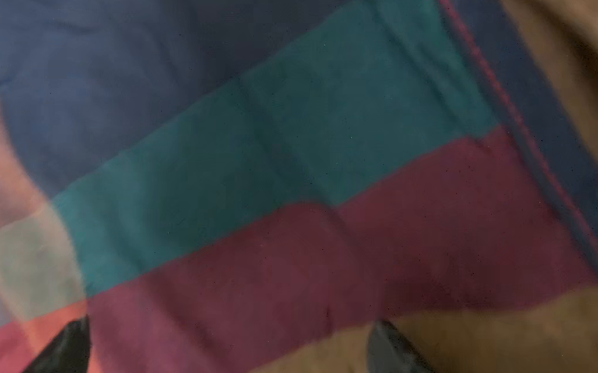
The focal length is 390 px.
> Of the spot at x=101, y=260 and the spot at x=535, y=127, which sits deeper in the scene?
The spot at x=101, y=260
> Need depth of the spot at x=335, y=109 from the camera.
Roughly 9.8 cm
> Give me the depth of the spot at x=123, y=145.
Roughly 11.1 cm
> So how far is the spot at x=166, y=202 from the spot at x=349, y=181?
Roughly 5.2 cm
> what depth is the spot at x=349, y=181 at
Roughly 10.1 cm
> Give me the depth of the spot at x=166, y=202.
Roughly 11.2 cm
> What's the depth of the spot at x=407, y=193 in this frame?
Roughly 9.9 cm
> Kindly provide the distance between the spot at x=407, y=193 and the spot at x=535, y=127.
Roughly 2.8 cm
